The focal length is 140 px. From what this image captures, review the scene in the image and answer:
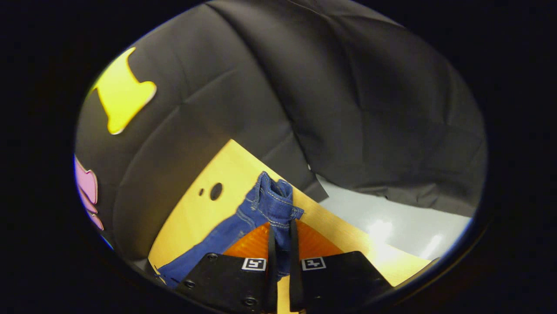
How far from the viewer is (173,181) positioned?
1.085 feet

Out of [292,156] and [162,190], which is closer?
[162,190]

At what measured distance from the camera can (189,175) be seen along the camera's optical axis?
35.6 cm

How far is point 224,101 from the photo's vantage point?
32.1 centimetres

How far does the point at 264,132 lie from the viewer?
45.5 centimetres

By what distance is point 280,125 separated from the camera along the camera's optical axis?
48.1cm

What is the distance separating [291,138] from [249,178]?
0.331m

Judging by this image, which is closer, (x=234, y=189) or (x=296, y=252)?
(x=296, y=252)

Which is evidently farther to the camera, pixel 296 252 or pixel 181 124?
pixel 181 124

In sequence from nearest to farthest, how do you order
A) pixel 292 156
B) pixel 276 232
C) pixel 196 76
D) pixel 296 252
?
pixel 296 252 < pixel 276 232 < pixel 196 76 < pixel 292 156

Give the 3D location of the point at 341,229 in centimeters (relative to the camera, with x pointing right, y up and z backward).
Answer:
(6.8, -8.6, -12.5)

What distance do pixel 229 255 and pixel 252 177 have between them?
0.188m

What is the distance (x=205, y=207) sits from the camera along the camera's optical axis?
0.845 feet

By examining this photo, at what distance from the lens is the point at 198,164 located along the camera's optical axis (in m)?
0.364

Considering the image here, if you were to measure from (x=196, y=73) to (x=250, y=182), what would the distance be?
12.61 inches

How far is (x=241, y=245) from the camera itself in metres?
0.085

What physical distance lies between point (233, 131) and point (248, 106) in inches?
3.72

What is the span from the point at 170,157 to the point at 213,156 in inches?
5.20

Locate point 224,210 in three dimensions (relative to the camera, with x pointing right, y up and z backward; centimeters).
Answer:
(-10.1, -10.4, -22.7)

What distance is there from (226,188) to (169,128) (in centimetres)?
22.7

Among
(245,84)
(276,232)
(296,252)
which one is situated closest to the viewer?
(296,252)

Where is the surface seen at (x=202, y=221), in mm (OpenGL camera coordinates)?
(-162, -147, -234)

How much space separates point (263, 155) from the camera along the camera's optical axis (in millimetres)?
482
